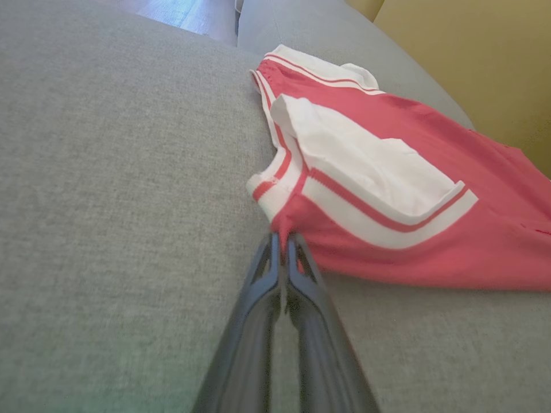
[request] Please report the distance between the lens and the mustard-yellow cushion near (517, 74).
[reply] Approximately 26.2 inches.
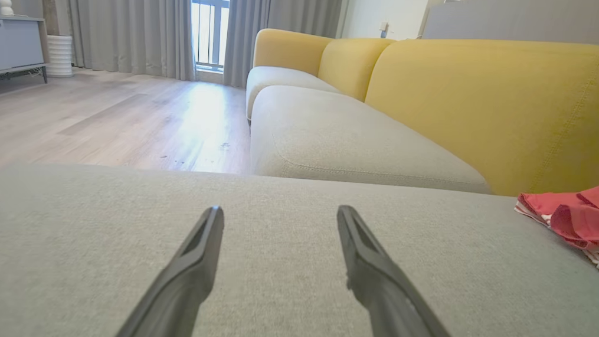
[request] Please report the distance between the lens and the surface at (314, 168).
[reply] Approximately 24.4 inches.
